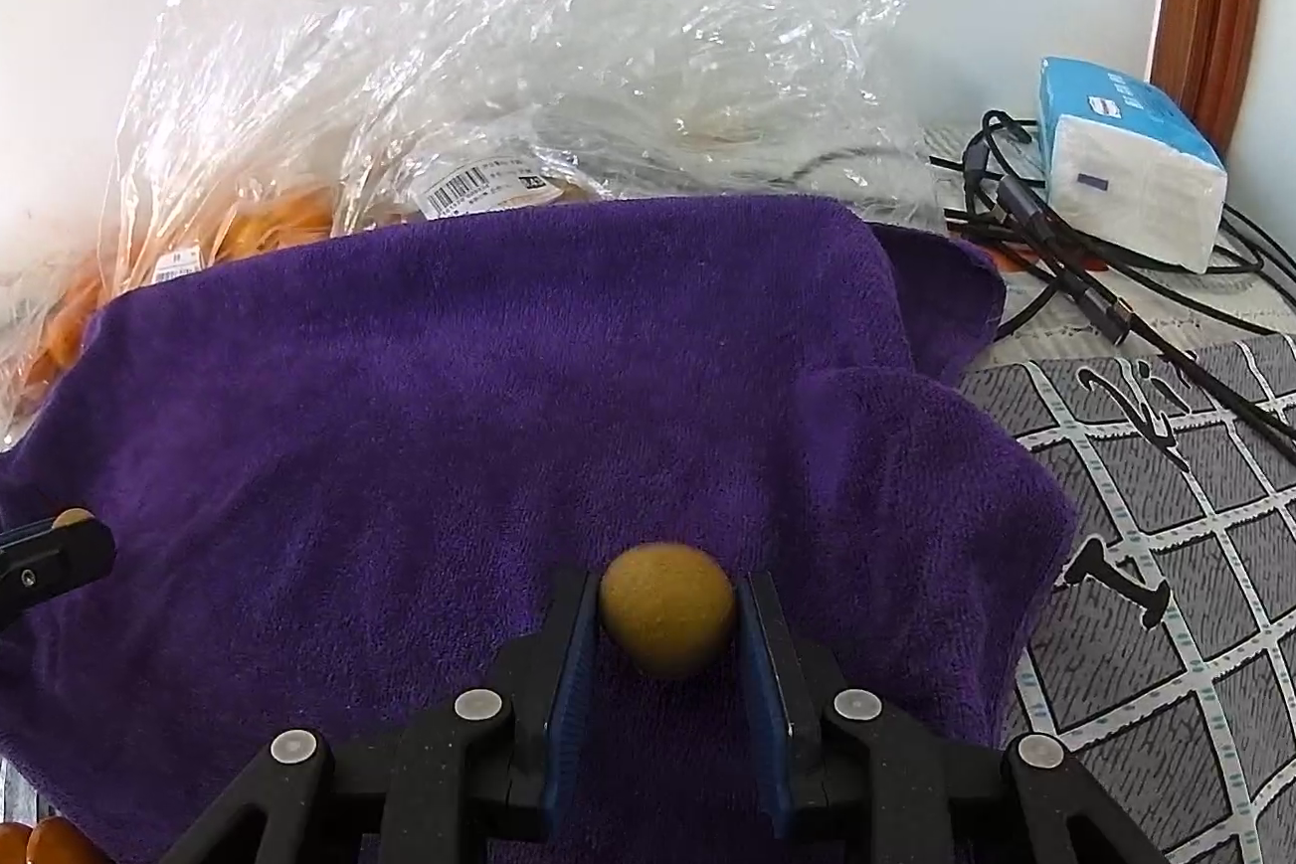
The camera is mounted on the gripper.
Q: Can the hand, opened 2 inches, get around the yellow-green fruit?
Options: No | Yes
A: Yes
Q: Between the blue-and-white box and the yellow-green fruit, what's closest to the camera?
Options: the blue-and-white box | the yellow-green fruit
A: the yellow-green fruit
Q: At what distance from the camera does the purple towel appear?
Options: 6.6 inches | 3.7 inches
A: 6.6 inches
